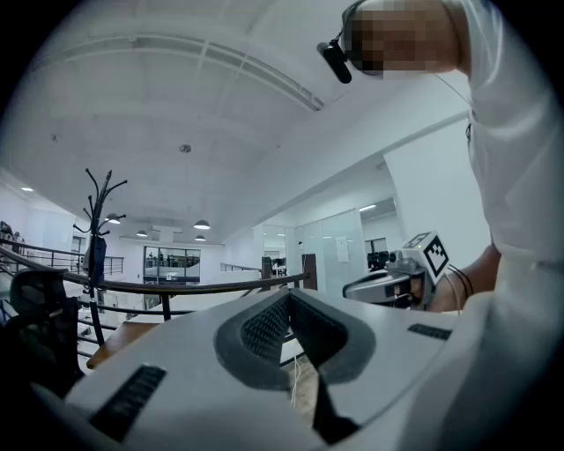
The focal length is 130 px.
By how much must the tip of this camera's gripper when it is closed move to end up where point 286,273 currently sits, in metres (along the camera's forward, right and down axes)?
(4.443, 0.088, 1.658)

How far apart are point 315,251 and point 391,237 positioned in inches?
99.43

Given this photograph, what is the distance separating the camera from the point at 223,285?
111.0 cm

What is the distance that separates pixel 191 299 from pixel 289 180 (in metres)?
2.769

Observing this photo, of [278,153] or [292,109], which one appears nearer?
[292,109]

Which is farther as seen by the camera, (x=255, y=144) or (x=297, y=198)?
(x=255, y=144)

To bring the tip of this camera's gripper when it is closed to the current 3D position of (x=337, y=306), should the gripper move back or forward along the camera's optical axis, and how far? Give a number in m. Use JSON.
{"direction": "back", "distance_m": 0.040}

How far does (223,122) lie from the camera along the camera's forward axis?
201.0cm

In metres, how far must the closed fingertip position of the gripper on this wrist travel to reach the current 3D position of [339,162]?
1.724

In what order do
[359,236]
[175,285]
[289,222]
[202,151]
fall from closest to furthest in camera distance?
[175,285] < [202,151] < [359,236] < [289,222]

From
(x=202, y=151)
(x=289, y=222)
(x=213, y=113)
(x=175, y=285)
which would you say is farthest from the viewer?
(x=289, y=222)

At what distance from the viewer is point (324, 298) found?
0.284 ft

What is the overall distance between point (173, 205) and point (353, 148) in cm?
590.5

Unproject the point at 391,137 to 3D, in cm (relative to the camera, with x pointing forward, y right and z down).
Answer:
(96.1, 106.6, -86.9)

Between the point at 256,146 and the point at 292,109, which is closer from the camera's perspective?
the point at 292,109

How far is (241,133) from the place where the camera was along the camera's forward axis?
2323 mm

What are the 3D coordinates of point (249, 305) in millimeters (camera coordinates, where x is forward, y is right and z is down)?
(80, -23, 54)

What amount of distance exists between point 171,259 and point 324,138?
7999 millimetres

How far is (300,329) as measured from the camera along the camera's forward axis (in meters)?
0.086

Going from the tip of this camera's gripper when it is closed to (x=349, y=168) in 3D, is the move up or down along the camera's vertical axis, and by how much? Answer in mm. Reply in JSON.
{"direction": "up", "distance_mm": 718}

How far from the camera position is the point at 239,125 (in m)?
2.136

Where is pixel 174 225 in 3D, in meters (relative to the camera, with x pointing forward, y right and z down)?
(5.101, -4.994, -0.011)

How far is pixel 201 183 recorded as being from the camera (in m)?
3.588

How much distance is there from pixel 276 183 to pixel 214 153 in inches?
66.84

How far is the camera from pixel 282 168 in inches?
98.36

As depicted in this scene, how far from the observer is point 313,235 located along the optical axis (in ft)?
14.418

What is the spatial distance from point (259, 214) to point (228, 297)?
6.265 ft
